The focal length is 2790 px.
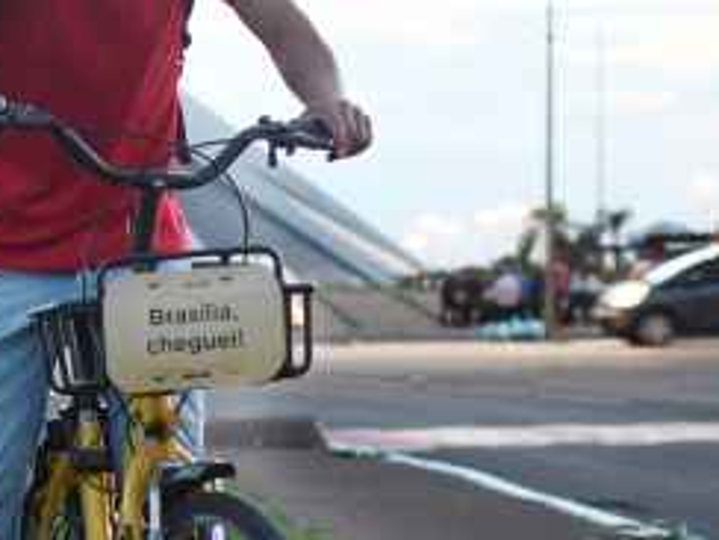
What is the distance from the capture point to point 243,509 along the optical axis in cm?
399

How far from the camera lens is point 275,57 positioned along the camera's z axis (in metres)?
4.76

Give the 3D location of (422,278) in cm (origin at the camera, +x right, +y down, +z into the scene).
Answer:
(172, 25, 7670)

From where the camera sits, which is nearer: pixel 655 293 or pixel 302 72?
pixel 302 72

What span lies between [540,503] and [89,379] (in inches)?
354

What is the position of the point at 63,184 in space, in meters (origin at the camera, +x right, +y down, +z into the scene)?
(-0.48, -0.14, 4.54)

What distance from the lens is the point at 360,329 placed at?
60004mm

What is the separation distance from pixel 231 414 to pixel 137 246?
16550 mm

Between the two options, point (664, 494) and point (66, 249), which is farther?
point (664, 494)

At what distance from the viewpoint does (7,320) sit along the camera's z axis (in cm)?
450

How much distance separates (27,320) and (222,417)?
15849mm

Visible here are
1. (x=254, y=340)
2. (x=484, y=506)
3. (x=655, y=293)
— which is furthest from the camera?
(x=655, y=293)

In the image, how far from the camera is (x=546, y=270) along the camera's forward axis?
51625mm

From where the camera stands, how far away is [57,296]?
4548 millimetres

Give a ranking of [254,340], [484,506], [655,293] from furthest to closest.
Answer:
1. [655,293]
2. [484,506]
3. [254,340]

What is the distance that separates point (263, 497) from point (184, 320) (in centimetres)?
985

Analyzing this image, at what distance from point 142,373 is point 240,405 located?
18.9 meters

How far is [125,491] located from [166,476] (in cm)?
8

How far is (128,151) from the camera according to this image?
451 cm

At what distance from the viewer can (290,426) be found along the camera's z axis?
18378mm

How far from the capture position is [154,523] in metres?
4.04

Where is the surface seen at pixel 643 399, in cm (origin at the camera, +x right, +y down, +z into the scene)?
(243, 111, 2422)
